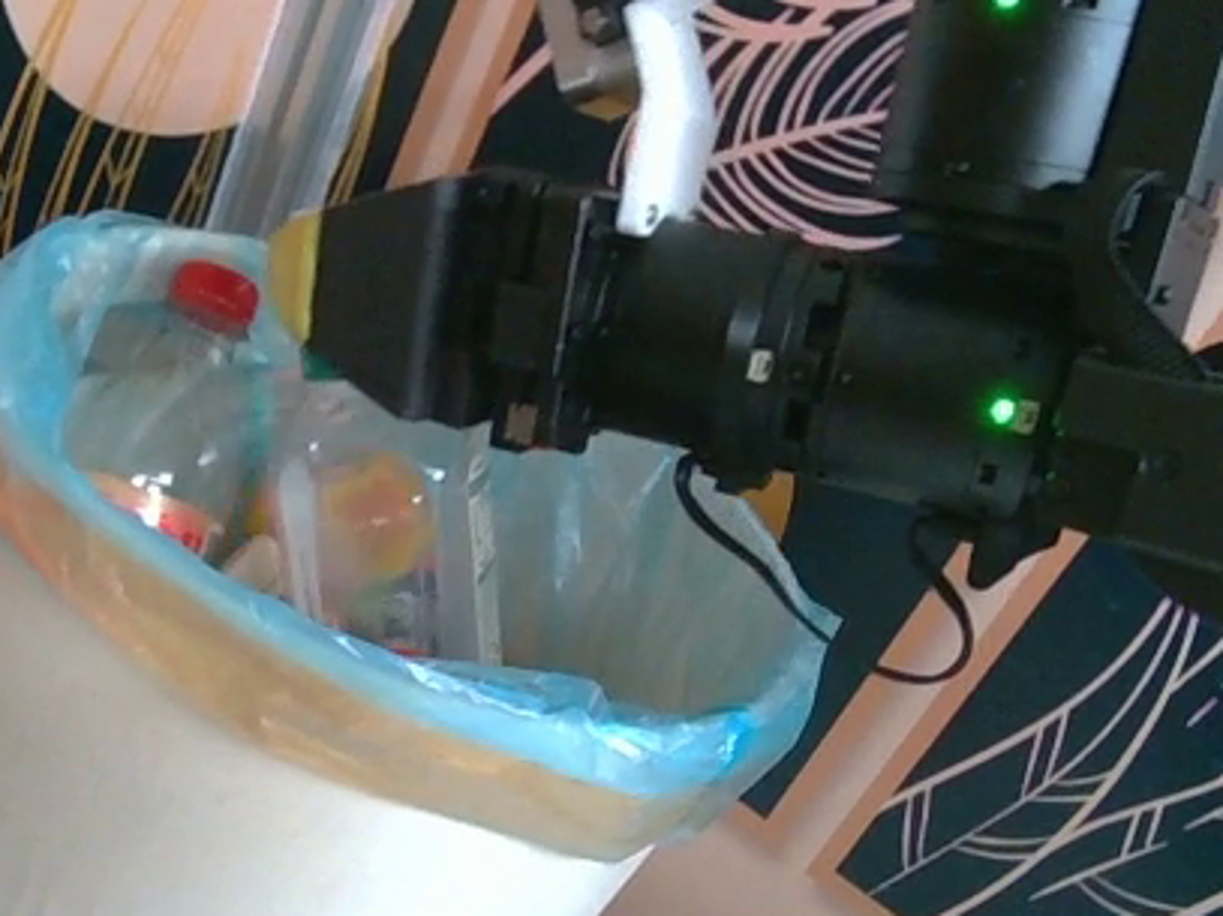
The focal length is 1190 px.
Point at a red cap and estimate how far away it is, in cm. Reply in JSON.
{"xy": [211, 292], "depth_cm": 41.5}
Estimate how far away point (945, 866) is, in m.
0.576
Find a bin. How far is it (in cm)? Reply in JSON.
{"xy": [277, 860], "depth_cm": 27.8}
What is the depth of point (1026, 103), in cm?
24.0
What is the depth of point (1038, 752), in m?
0.544
